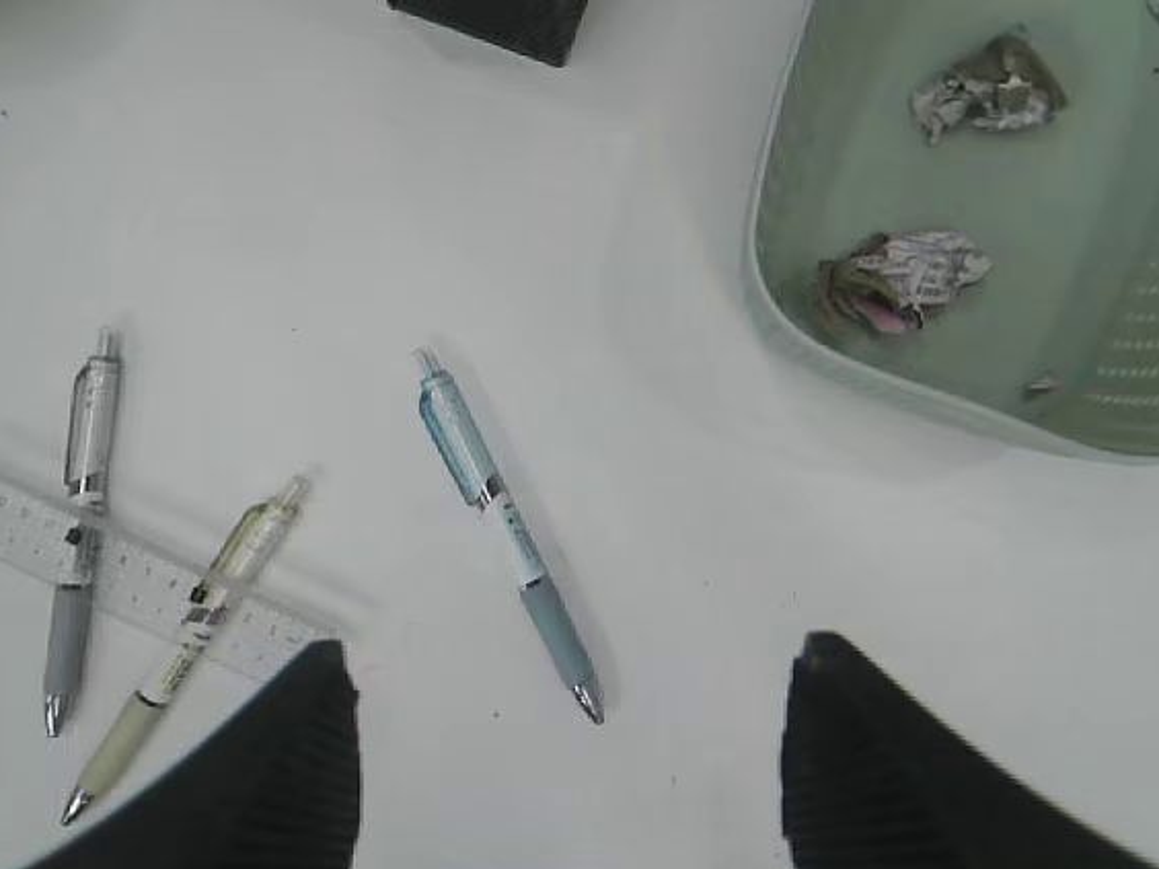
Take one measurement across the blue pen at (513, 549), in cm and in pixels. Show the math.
True size ≈ 15.2 cm
Opposite edges: (415, 353), (601, 725)
Size in pixels = √((601 - 415)² + (725 - 353)²) = 416 px
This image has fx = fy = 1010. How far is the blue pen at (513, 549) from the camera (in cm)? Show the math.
Depth = focal length · true size / size in pixels = 1010 · 15.2 / 416 = 36.9 cm
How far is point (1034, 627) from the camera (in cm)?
36.2
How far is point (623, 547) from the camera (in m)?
0.369
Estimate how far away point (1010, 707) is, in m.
0.361
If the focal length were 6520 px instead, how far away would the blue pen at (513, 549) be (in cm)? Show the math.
Depth = focal length · true size / size in pixels = 6520 · 15.2 / 416 = 238.2 cm
